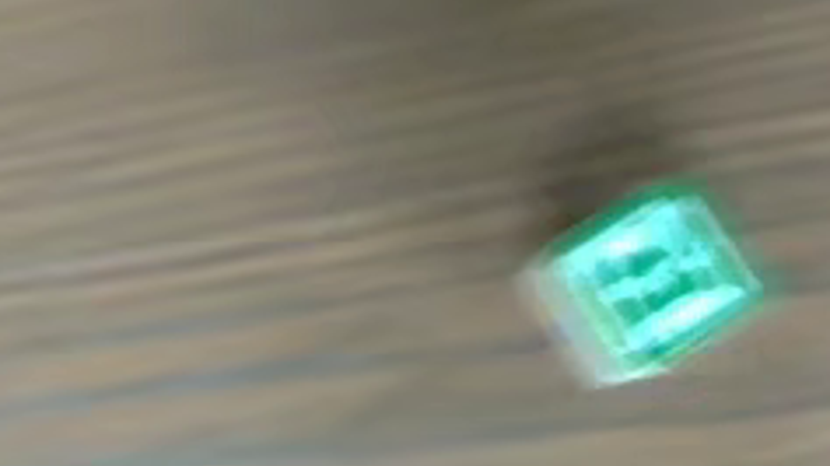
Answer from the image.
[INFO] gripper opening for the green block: 3.2 centimetres
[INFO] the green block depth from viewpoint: 21.8 centimetres
